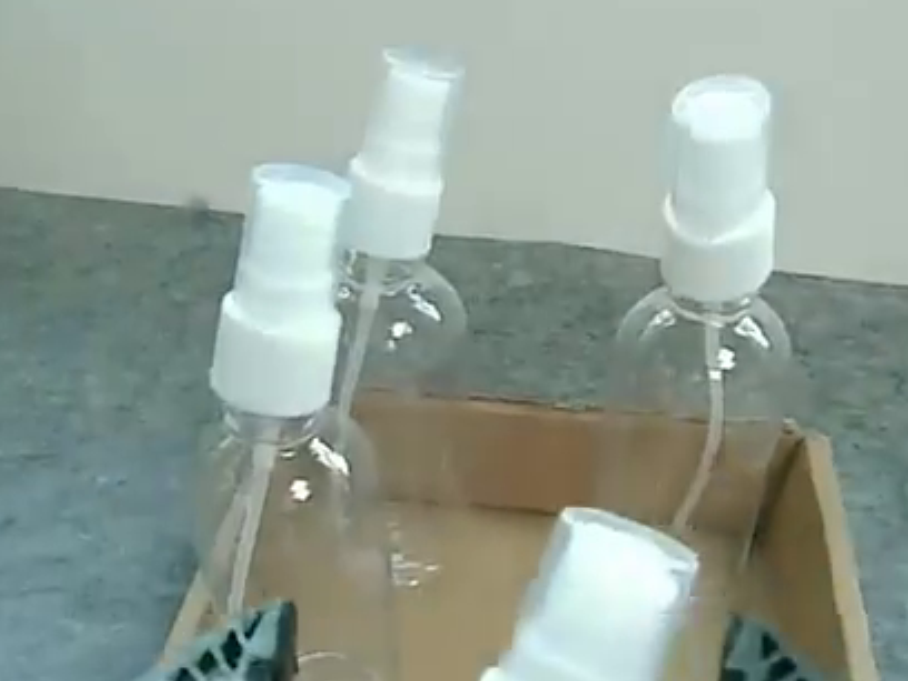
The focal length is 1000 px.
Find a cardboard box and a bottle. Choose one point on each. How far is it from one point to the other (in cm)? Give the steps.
Cardboard box: pixel (526, 457), depth ≈ 30.0 cm
Bottle: pixel (288, 497), depth ≈ 20.2 cm
Gap across the image ≈ 6.1 cm
Depth gap = 30.0 - 20.2 = 9.8 cm
Distance = √(gap across the image² + depth gap²) = √(6.1² + 9.8²) = 11.5 cm
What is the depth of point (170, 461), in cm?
33.8
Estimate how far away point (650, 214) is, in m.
0.41
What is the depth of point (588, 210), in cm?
42.1
